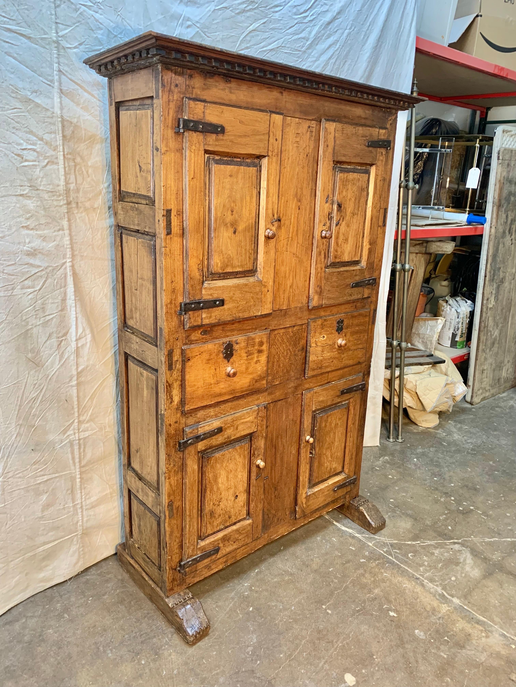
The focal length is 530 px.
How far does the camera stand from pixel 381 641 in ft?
5.39

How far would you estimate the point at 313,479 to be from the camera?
2008 mm

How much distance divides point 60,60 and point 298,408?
129cm

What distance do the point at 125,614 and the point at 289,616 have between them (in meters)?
0.53

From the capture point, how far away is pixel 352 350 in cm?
197

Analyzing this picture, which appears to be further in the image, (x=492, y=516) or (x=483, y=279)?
(x=483, y=279)

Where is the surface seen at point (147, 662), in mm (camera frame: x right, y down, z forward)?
(-321, 927, 1539)

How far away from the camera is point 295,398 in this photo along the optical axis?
1837 millimetres

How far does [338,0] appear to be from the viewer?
202 cm

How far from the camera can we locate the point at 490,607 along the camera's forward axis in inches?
70.9

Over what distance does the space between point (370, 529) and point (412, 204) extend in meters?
1.82

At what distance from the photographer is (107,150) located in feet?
5.33

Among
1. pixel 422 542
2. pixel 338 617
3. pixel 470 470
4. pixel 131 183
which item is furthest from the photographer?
pixel 470 470

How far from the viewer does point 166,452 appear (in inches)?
59.5

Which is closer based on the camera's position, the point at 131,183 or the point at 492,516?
the point at 131,183

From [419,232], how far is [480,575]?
1.63 m

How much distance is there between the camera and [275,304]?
65.0 inches

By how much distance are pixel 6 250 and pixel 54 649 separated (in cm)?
118

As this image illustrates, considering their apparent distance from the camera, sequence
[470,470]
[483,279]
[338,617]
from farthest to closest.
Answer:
[483,279]
[470,470]
[338,617]

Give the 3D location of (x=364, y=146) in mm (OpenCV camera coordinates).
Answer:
(346, -643, 1726)

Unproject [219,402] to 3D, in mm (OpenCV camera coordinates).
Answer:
(-115, 179, 1599)

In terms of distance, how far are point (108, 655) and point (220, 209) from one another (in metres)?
1.32

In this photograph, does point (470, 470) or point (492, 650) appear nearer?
point (492, 650)
